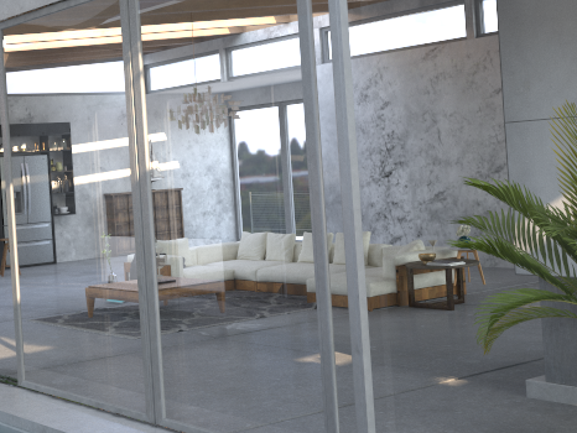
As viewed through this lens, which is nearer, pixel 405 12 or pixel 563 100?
pixel 563 100

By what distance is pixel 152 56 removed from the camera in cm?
645

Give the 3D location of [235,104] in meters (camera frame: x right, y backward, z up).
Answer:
(-0.28, -5.89, 0.60)

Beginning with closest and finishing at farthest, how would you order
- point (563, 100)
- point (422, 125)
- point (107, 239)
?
point (563, 100), point (422, 125), point (107, 239)

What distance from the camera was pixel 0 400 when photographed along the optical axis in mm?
7667

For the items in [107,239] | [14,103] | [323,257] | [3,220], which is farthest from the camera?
[3,220]

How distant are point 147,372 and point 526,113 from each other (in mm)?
3131

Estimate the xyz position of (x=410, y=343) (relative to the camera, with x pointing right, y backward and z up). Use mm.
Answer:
(553, -5201, -581)

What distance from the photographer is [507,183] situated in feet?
15.5

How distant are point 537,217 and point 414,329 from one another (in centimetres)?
88

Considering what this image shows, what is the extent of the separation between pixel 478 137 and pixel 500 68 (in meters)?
0.31

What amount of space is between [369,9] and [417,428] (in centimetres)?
196

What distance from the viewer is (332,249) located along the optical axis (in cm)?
542

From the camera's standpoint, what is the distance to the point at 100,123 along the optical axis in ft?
22.8

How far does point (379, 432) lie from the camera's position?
5402 mm

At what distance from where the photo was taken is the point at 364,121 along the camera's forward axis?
5.30 metres

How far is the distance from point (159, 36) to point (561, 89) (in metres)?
2.70

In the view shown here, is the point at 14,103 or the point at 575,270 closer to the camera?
the point at 575,270

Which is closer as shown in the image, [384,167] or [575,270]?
[575,270]

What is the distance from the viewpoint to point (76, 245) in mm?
7312

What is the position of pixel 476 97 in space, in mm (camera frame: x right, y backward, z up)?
(791, -4791, 511)

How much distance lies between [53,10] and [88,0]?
0.46m

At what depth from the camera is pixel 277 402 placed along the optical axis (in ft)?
19.1
